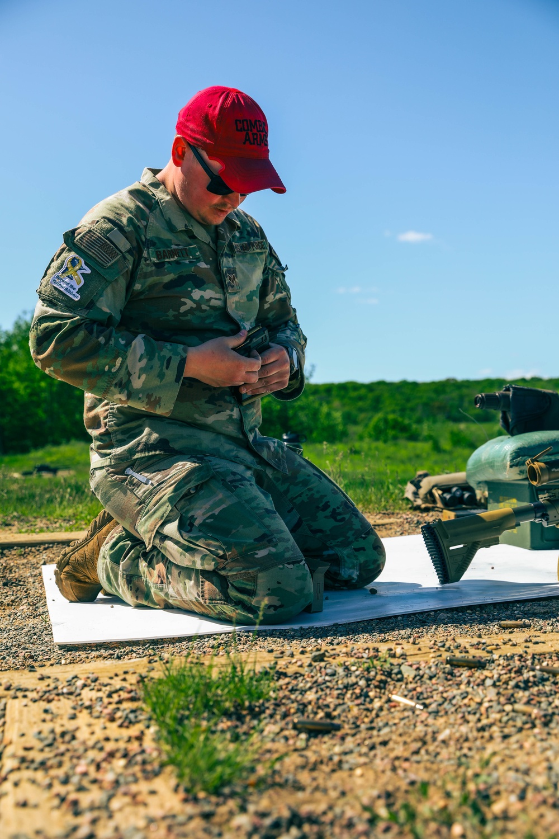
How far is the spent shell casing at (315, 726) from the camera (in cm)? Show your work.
Endpoints: (294, 724), (341, 726)
True size ≈ 12.7 cm
Apparent size = sqrt((341 - 294)^2 + (726 - 724)^2) = 47 px
Focal length ≈ 710 px
Distance from the camera = focal length * true size / apparent size = 710 * 12.7 / 47 = 191.9 cm
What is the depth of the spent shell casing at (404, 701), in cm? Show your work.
Endpoints: (389, 696), (423, 707)
True size ≈ 10.9 cm
Apparent size = sqrt((423 - 389)^2 + (707 - 696)^2) = 36 px
Distance from the camera = focal length * true size / apparent size = 710 * 10.9 / 36 = 215.0 cm
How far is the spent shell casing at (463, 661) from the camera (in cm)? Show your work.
Endpoints: (445, 660), (486, 663)
True size ≈ 14.0 cm
Apparent size = sqrt((486 - 445)^2 + (663 - 660)^2) = 41 px
Distance from the camera = focal length * true size / apparent size = 710 * 14.0 / 41 = 242.4 cm
